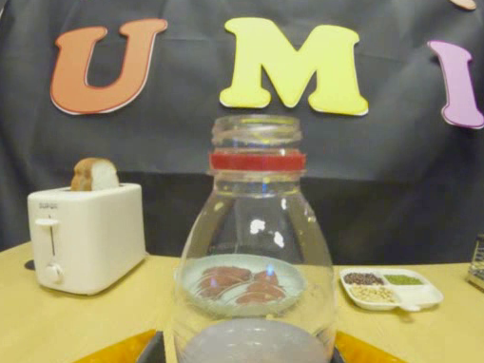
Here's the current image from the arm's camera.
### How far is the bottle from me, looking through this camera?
4 in

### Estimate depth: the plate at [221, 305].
4 in

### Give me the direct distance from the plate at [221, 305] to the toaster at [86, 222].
14 in

